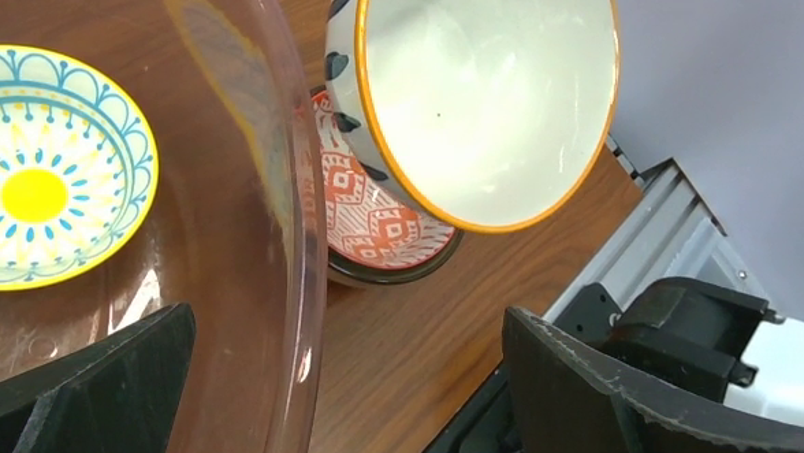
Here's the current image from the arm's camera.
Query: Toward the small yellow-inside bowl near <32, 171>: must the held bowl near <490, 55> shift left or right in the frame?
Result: left
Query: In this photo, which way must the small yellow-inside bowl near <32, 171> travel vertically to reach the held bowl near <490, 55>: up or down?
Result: up
